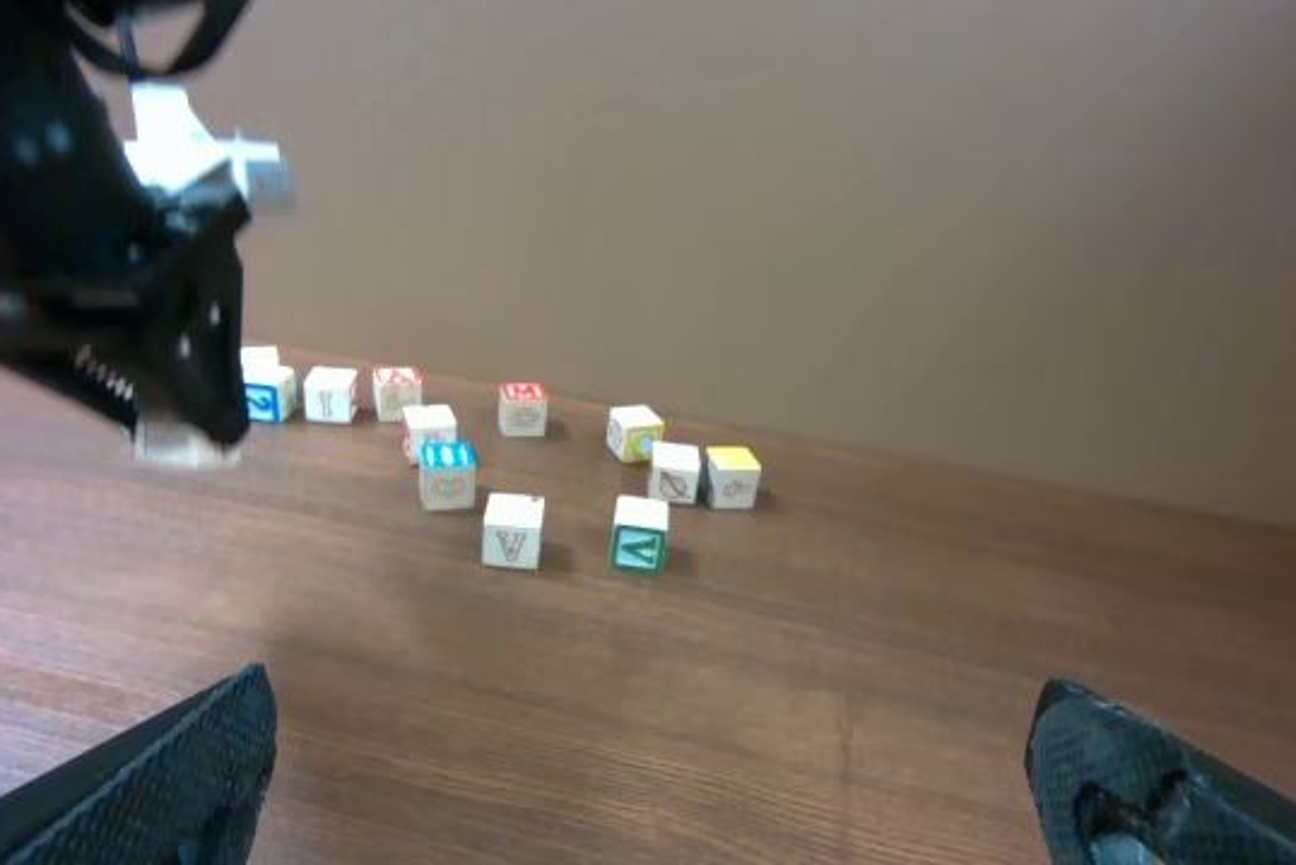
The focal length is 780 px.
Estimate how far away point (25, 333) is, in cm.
26.2
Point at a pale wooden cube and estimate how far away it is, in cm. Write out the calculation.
Location: (449, 459)
Opposite edges: (448, 444), (448, 509)
Span in pixels = 509 - 444 = 65 px
Actual span: about 3.9 cm
Depth = focal length * actual span / span in pixels = 780 * 3.9 / 65 = 46.8 cm
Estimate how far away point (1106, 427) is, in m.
0.606
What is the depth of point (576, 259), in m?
0.607
